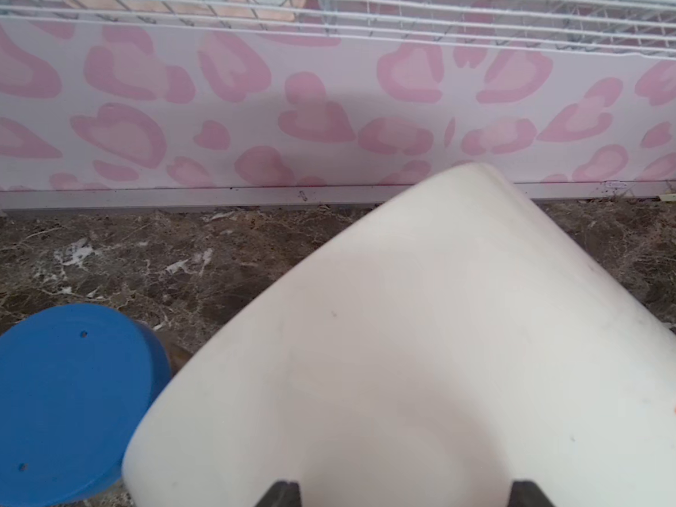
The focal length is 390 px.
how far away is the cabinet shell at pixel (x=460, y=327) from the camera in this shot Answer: Approx. 4.3 in
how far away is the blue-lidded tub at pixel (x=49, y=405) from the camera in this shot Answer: Approx. 6.1 in
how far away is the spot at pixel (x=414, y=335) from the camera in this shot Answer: Approx. 4.3 in
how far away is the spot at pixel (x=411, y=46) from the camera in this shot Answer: Approx. 11.1 in
